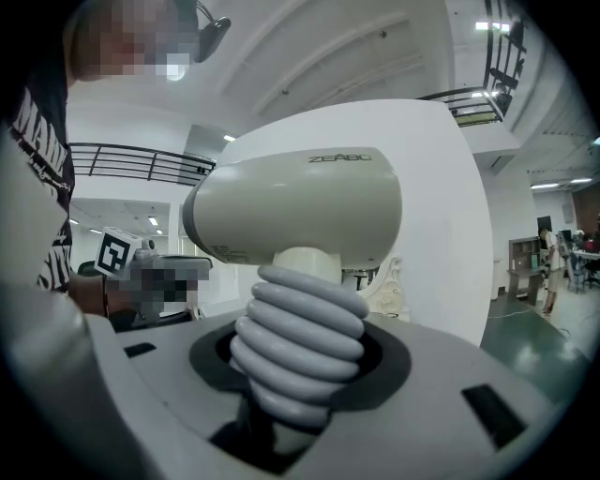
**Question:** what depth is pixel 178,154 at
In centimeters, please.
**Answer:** 249.5 centimeters.

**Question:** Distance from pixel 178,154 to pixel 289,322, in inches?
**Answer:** 171.0 inches.

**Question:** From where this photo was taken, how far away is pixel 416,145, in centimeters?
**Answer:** 55.9 centimeters.

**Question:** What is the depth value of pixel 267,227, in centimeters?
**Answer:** 8.5 centimeters.

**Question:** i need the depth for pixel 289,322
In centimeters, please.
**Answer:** 5.9 centimeters.

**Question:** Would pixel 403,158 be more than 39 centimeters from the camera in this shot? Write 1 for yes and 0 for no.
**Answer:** 1

